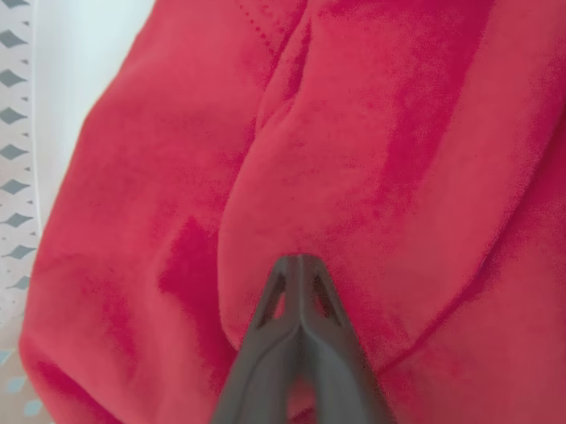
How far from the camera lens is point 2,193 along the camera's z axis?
148mm

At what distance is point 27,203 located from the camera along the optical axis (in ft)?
0.52

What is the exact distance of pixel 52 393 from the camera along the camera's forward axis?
13.6 cm

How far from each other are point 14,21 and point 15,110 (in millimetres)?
31

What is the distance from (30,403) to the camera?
154 millimetres

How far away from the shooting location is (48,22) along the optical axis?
144 millimetres

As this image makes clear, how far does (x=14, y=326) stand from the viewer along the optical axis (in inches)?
6.19

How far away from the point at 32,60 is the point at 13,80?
11 millimetres

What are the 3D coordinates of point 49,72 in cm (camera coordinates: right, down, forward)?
(-8.7, -5.2, 15.0)

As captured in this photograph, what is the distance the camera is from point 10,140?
0.481 feet

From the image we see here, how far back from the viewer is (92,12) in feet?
0.48

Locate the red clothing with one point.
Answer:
(419, 158)

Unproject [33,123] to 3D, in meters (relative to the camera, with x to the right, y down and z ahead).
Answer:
(-0.095, -0.034, 0.152)
